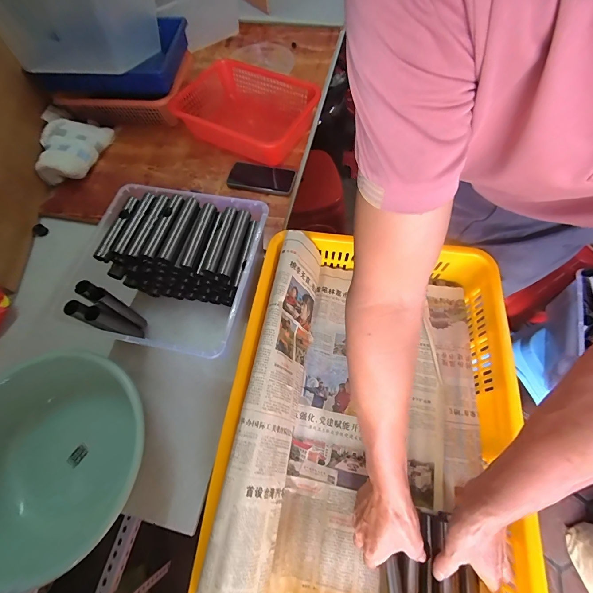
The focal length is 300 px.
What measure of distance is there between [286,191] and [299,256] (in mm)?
263

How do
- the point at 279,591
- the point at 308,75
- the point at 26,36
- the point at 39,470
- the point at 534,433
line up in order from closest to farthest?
the point at 534,433 → the point at 279,591 → the point at 39,470 → the point at 26,36 → the point at 308,75

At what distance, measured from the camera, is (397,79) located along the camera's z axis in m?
0.180

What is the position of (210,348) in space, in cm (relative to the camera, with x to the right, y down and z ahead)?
(-17.2, 10.4, 60.2)

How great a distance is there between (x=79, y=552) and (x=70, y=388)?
0.880 ft

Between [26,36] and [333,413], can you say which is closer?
[333,413]

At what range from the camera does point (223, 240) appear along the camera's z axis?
55.1 centimetres

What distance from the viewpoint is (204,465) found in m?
0.522

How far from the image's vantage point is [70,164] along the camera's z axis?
751 mm

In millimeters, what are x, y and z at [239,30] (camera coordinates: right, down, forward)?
(-193, -907, 1026)

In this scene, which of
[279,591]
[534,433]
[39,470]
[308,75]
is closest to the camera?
[534,433]

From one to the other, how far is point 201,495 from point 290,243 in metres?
0.450

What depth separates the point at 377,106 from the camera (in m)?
0.199

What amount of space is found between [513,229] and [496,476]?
0.380 metres

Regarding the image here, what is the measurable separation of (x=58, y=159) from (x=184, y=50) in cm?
43.5

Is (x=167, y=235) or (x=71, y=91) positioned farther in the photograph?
(x=71, y=91)

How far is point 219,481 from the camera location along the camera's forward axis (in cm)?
40.9

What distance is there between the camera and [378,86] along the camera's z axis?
0.620 feet

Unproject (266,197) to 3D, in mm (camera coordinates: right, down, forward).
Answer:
(-72, -236, 719)

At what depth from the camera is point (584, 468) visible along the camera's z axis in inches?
10.99

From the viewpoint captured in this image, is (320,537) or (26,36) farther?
(26,36)

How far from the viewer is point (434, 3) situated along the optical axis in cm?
15.1

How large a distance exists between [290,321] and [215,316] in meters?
0.194
